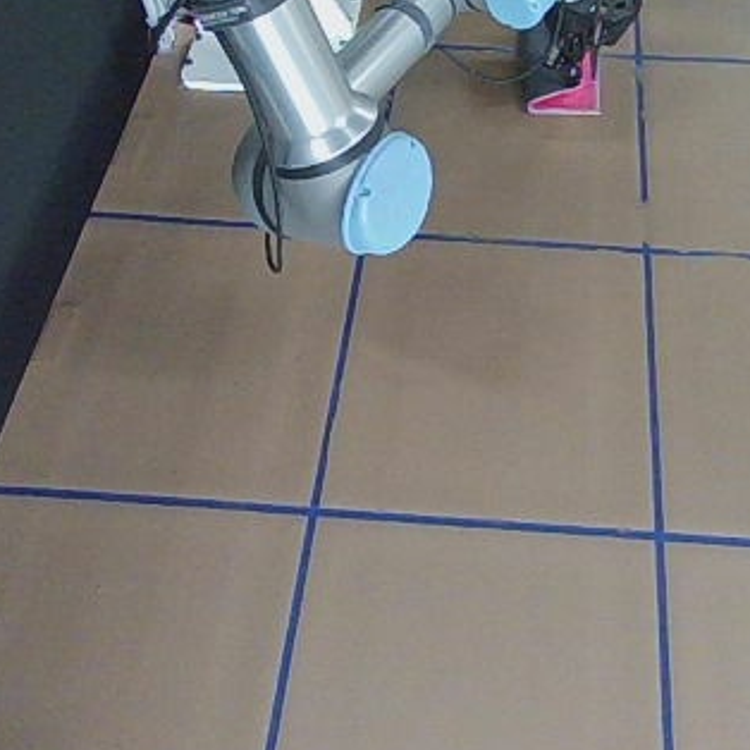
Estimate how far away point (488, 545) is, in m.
0.998
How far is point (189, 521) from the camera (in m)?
1.012
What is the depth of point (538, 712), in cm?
90.1
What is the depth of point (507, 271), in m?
1.216
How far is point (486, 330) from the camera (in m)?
1.160
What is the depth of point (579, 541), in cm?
100.0
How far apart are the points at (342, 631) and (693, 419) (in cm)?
48.0
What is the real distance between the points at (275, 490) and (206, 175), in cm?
51.4
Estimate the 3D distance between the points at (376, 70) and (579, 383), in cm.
45.8
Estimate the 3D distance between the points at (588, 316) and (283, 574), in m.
0.496
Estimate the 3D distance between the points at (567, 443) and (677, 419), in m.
0.141
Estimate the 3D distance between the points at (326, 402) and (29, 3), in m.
0.698
